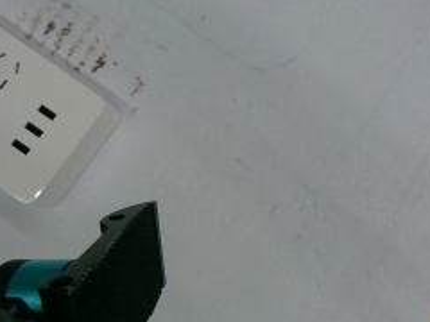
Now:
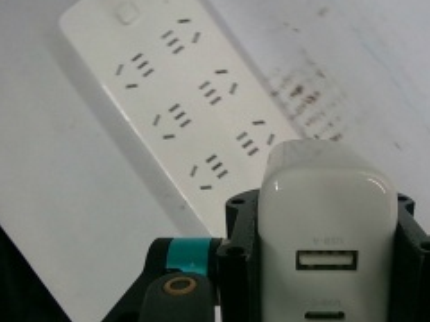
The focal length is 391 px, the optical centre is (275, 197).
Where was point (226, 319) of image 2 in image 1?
on the gripper
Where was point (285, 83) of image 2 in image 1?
[36, 24]
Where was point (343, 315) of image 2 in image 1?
moved
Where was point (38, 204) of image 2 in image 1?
out of view
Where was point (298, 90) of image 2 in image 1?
[50, 26]
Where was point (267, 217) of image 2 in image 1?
moved
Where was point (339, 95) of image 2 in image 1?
[91, 19]
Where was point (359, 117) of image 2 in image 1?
[116, 33]
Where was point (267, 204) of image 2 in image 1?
moved
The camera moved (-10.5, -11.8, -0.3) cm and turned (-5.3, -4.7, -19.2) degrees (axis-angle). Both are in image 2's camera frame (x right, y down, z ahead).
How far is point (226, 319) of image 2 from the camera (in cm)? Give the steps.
In image 1: it moves with the camera, so can't triangulate
Depth by eye ≈ 8.2 cm
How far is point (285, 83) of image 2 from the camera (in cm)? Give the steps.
In image 1: (36, 24)
Lens distortion: small
Corrected for the turn = (36, 24) rotated by (5.3, 4.7, 19.2) degrees = (142, -79)
Disparity in y = -79 - 83 = -162 px
Pixels from centre = -79 - 197 = -276 px
Depth = (focal length * move down - pixels from centre * move ahead) / disparity = (391 * (-11.8) - (-276) * (-0.3)) / (-162) = (-4613.8 - 82.8) / (-162) = -4696.6 / (-162) = 29.0 cm
